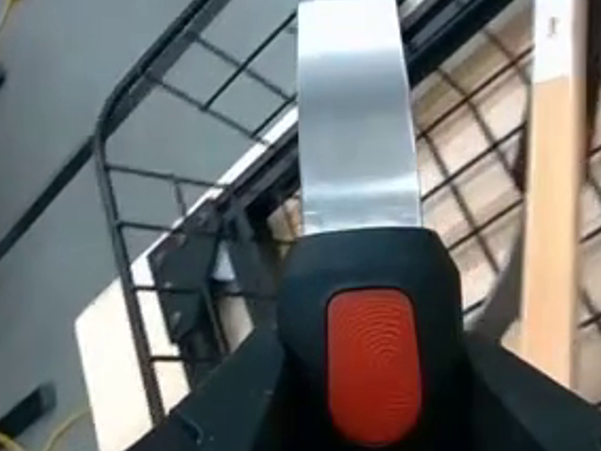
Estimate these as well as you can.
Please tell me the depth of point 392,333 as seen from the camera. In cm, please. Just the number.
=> 8.8
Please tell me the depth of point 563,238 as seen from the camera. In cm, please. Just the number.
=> 20.4
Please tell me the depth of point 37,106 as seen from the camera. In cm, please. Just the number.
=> 243.5
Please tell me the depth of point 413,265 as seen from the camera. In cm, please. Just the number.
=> 9.1
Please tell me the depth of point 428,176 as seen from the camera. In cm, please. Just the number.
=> 32.0
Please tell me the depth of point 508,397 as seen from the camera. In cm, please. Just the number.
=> 7.8
